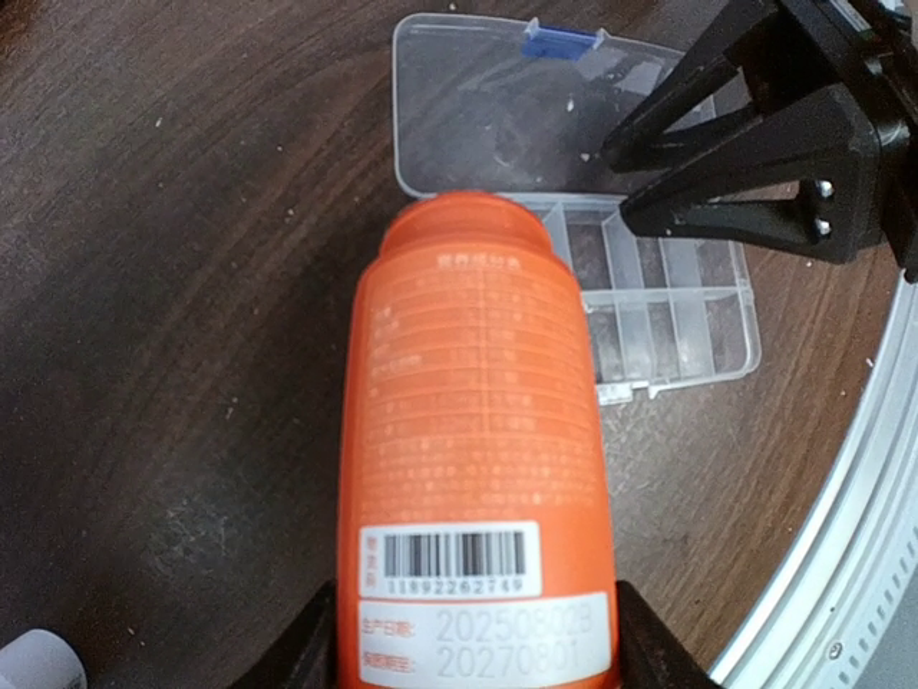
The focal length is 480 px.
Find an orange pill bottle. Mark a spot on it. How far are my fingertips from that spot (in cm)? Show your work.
Where the fingertips would meet: pixel (476, 610), depth ≈ 9.3 cm
Orange pill bottle: pixel (479, 475), depth ≈ 6.8 cm
Ahead = object depth − fingertip depth = 6.8 − 9.3 = -2.5 cm
Right of the fingertips ≈ 0.0 cm
Down from the fingertips ≈ -3.6 cm
Straight-line distance = √(ahead² + right² + down²) = √((-2.5)² + 0.0² + (-3.6)²) = 4.4 cm
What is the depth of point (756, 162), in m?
0.10
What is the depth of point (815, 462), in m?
0.18
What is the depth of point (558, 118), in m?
0.17
